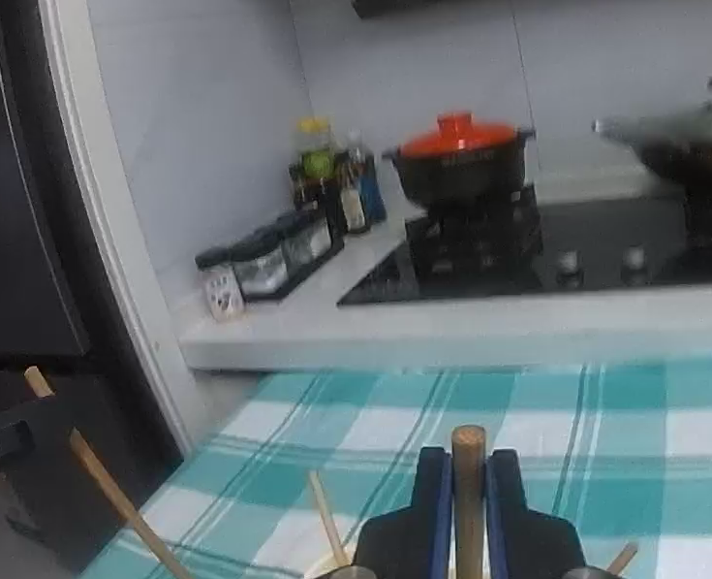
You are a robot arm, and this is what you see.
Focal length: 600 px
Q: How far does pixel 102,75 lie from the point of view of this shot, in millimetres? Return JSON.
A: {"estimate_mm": 775}
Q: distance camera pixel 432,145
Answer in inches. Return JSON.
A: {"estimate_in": 34.4}
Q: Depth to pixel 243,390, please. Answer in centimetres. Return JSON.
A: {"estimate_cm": 90.3}
